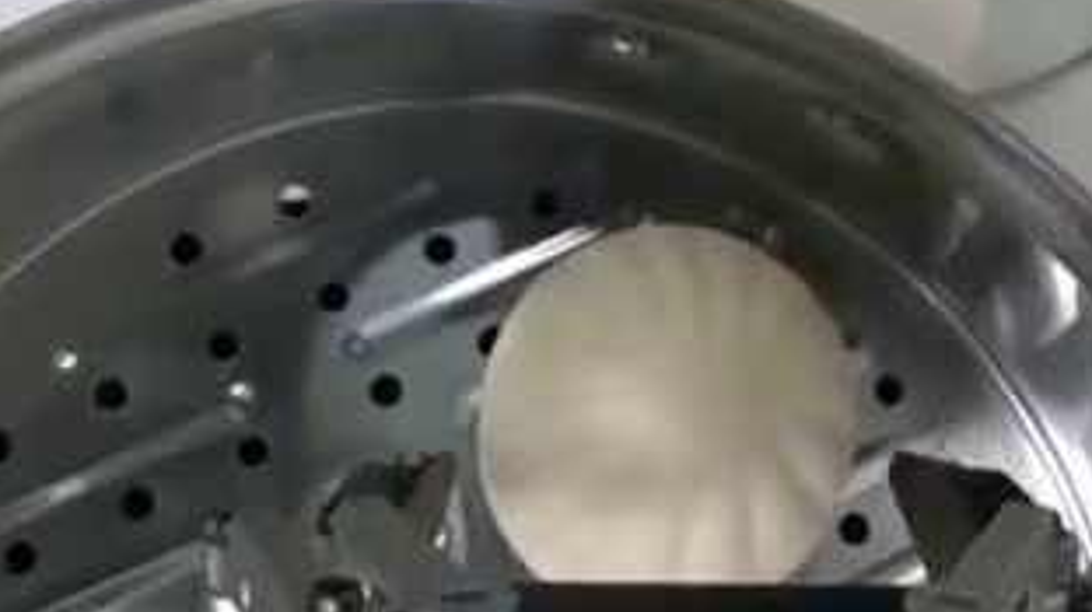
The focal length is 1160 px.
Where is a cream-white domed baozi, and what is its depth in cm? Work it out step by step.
Pixel: (666, 421)
Endpoints: (481, 402), (852, 402)
Apparent size = 852 − 481 = 371 px
True size ≈ 7.0 cm
Depth = focal length × true size / apparent size = 1160 × 7.0 / 371 = 21.9 cm
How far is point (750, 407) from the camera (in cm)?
20.9
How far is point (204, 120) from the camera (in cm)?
23.2
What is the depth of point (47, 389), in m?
0.235
